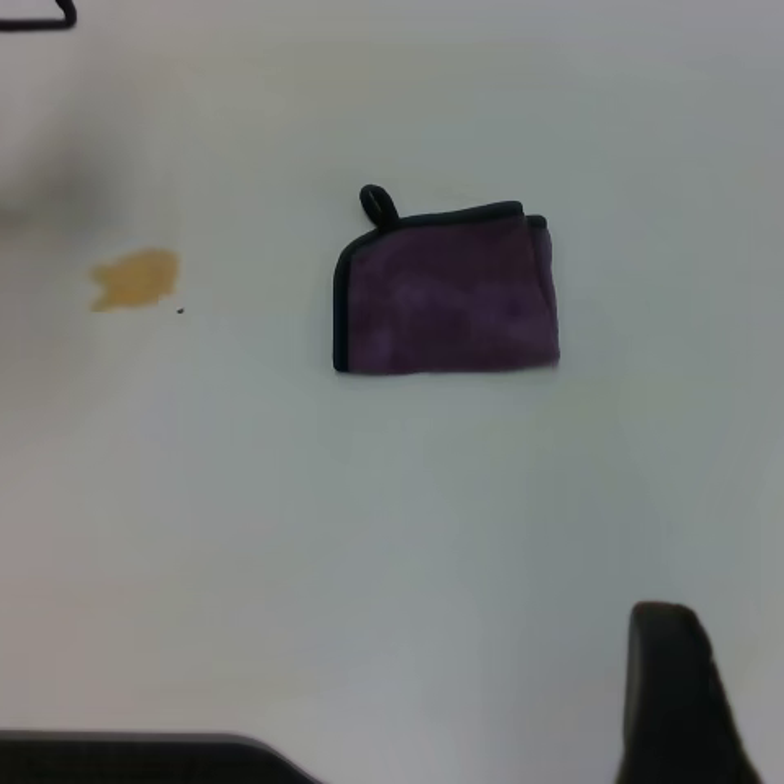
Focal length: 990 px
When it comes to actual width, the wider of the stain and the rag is the rag.
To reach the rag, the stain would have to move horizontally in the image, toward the right.
